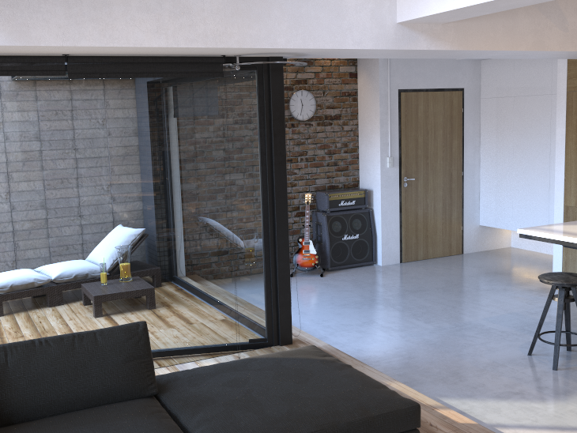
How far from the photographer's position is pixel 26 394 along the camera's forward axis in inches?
118

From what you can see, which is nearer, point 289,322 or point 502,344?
point 289,322

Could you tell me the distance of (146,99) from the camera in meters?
4.72

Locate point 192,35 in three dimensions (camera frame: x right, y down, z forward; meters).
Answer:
(-0.55, -1.03, 4.00)

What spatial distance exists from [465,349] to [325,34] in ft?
8.83

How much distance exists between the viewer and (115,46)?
3.80m

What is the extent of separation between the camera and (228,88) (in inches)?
189

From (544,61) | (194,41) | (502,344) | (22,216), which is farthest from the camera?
(544,61)

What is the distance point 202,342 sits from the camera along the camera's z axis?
197 inches

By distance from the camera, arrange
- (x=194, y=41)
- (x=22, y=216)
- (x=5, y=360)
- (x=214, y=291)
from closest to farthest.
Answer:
(x=5, y=360) → (x=194, y=41) → (x=22, y=216) → (x=214, y=291)

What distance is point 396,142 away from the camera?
853 centimetres

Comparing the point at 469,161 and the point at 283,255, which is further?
the point at 469,161

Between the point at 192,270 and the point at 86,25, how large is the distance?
1.89m

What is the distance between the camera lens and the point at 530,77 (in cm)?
829

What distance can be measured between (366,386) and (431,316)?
3.27 m

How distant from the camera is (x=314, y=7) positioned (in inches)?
171

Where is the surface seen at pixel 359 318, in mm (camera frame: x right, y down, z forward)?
(644, 934, 6404)

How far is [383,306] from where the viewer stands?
6774 millimetres

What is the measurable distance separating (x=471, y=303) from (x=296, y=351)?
11.4 ft

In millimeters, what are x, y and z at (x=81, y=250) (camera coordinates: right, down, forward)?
(-1423, 236, 4766)

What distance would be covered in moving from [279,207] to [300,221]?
364 centimetres

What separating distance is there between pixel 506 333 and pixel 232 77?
3.10 m

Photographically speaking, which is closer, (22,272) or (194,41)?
(194,41)
